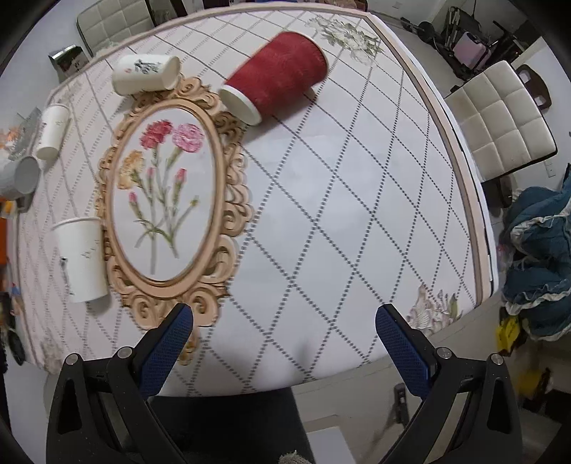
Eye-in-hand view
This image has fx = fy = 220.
<question>Seen from the camera, which is farther off, the red ribbed cup at 277,76 or the spot at 304,370?</question>
<answer>spot at 304,370</answer>
<question>Compute the norm of the vector from the spot at 273,66 to the red ribbed cup at 277,76. (Unit: mm) Digits only.</question>
<answer>12</answer>
<question>What is the direct line distance between the spot at 248,291 and the spot at 304,370 (mm)? Digits only.</question>
<answer>108</answer>
<question>What's the camera depth reading for the spot at 248,291 (mm)? Digits only.</question>
<answer>218</answer>
<question>Checking: how far is the spot at 273,66 from my camera right now (mm)? Digits only.</question>
<answer>173</answer>
<question>From the camera, how far is the spot at 317,203 (mm)? Digits only.</question>
<answer>231</answer>
<question>If you measured straight from the spot at 242,219 to the spot at 317,203 with a ruler, what would you get (mm)? Digits only.</question>
<answer>80</answer>
